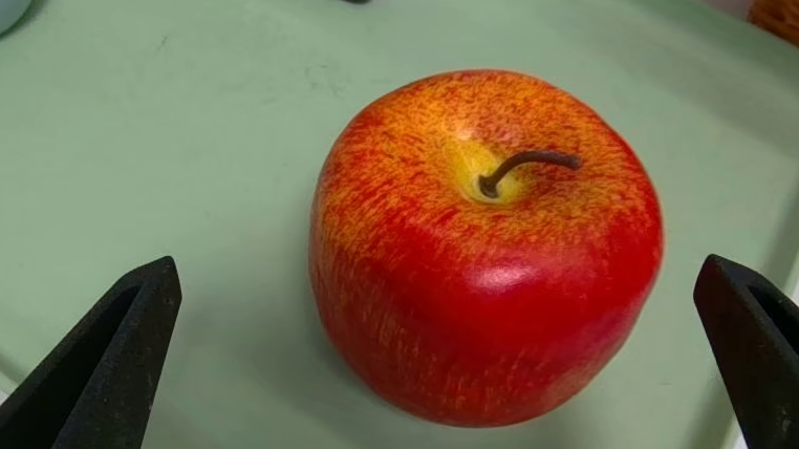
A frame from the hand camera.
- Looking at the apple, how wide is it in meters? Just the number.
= 0.077
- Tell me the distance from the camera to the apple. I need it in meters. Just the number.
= 0.126
